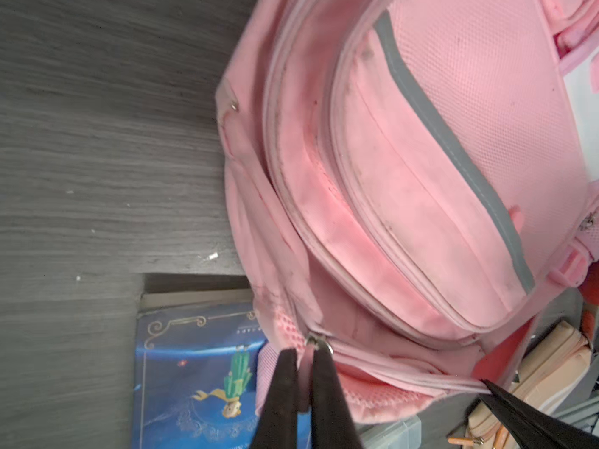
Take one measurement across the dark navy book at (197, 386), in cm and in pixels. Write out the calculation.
Physical size ≈ 7.9 cm
Edge pixels: (135, 384), (255, 389)
Size in the image = √((255 - 135)² + (389 - 384)²) = 120 px
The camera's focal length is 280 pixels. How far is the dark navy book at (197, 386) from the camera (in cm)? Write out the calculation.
Depth = focal length × physical size / size in the image = 280 × 7.9 / 120 = 18.4 cm
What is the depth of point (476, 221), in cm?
16.4
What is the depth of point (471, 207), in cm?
16.1
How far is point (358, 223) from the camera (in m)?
0.147
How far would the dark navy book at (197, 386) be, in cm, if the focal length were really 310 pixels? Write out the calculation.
Depth = focal length × physical size / size in the image = 310 × 7.9 / 120 = 20.4 cm
